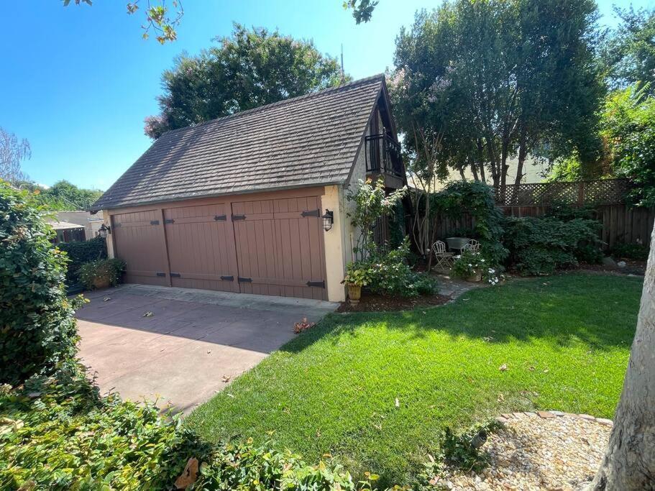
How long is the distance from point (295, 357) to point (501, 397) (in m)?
2.32

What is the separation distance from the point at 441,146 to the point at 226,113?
1222 centimetres

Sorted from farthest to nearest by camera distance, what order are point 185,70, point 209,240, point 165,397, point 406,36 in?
point 185,70
point 406,36
point 209,240
point 165,397

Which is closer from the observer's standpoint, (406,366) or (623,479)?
(623,479)

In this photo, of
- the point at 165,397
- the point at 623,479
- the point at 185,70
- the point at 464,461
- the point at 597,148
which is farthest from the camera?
the point at 185,70

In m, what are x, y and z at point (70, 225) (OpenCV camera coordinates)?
(-12.45, -0.98, 14.99)

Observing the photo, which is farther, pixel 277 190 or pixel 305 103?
pixel 305 103

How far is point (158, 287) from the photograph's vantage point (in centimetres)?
918

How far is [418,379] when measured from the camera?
126 inches

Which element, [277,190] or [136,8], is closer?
[136,8]

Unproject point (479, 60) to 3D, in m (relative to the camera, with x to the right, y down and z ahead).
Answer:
(5.34, -6.53, 10.88)

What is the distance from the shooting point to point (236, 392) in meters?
3.26

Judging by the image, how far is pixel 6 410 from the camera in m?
2.05

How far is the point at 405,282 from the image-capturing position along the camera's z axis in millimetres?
6055

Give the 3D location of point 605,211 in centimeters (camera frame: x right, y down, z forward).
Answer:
(768, -93, 854)

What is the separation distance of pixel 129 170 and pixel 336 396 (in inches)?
462

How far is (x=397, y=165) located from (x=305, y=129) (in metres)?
3.78

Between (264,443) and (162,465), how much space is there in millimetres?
876

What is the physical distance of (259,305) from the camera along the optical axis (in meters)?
6.70

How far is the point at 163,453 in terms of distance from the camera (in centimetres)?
171

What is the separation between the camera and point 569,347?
3.77 m

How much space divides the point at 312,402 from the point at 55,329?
248 cm

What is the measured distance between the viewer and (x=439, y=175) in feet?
46.4
